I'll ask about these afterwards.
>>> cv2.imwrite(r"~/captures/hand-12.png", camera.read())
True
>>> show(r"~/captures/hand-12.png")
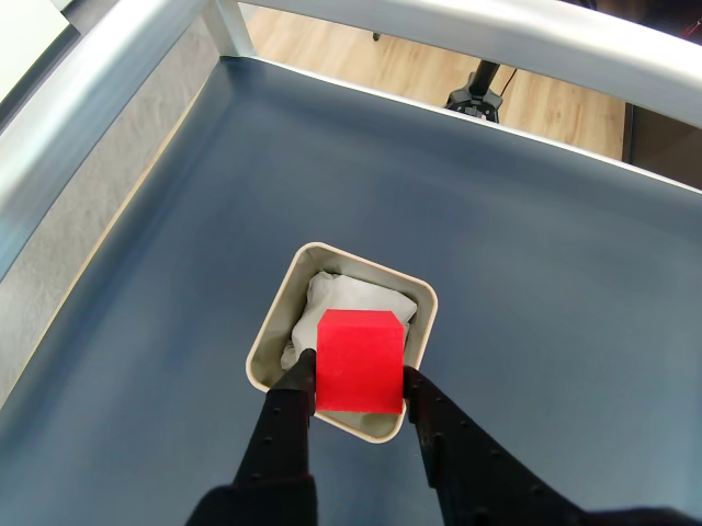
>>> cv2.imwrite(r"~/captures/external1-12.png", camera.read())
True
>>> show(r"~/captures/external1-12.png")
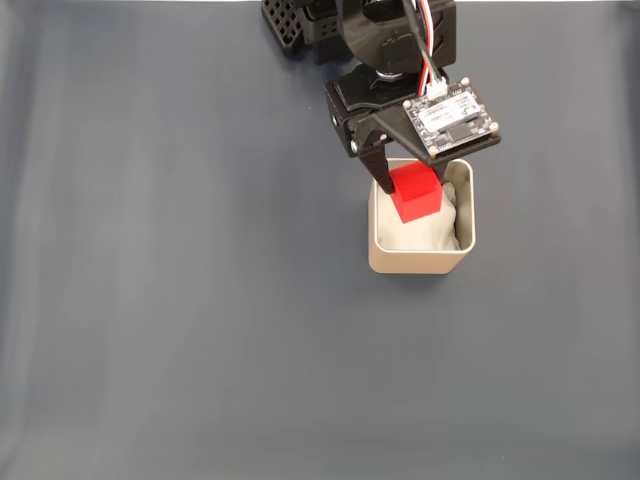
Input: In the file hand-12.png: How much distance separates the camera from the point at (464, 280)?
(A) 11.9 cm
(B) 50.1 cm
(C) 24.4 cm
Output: C
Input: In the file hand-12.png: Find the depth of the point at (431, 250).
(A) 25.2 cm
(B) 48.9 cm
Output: A
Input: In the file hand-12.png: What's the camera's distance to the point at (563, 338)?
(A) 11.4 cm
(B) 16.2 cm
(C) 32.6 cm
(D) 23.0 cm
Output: D
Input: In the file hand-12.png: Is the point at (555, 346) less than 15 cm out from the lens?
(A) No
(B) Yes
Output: A
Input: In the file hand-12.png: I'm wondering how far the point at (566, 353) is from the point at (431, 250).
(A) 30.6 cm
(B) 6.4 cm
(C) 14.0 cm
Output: C
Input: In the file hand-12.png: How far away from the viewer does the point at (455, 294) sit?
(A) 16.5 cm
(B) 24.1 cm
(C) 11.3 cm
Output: B
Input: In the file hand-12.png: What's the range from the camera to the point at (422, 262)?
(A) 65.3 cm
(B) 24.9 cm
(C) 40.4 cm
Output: B
